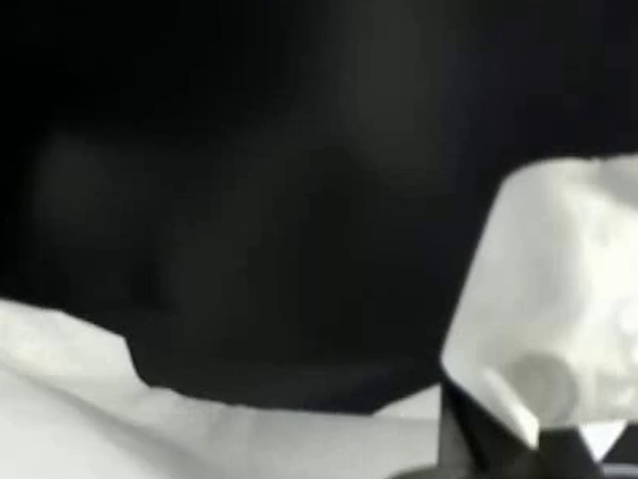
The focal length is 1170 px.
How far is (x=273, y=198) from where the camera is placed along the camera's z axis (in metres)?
0.226

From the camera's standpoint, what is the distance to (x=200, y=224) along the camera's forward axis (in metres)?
0.237

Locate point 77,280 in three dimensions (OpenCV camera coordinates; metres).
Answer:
(-0.054, 0.009, 0.258)

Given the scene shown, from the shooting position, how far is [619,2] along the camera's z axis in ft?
0.607

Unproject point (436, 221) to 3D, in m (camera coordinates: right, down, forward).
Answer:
(0.021, -0.003, 0.210)

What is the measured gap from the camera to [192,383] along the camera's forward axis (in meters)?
0.248

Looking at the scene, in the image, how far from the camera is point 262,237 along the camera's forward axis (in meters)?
0.230

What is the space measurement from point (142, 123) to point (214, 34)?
0.085 ft

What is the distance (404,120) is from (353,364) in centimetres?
4.9

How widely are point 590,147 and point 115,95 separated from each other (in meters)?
0.099

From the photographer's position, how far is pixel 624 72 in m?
0.187

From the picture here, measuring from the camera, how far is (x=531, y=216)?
0.161m

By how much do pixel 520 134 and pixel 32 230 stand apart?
11.8 centimetres

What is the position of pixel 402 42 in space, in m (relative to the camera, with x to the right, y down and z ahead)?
(0.014, -0.034, 0.205)

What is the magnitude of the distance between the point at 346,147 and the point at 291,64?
0.061 ft

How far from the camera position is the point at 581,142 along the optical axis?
19.3 cm

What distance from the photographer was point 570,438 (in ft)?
0.476
